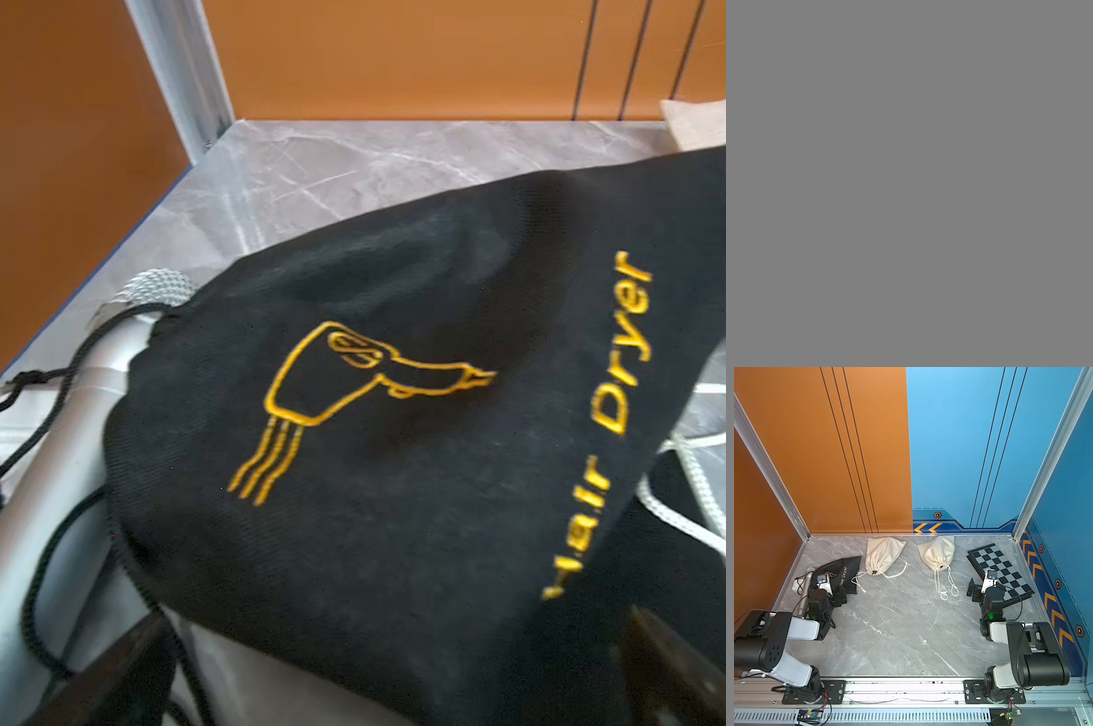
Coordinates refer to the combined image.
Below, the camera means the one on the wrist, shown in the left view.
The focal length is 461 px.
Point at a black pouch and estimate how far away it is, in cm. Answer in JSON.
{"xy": [431, 436], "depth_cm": 10.8}
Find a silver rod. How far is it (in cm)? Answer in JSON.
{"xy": [40, 505], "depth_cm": 14.4}
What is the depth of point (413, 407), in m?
0.117
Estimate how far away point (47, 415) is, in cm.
18.8
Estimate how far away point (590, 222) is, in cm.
13.8
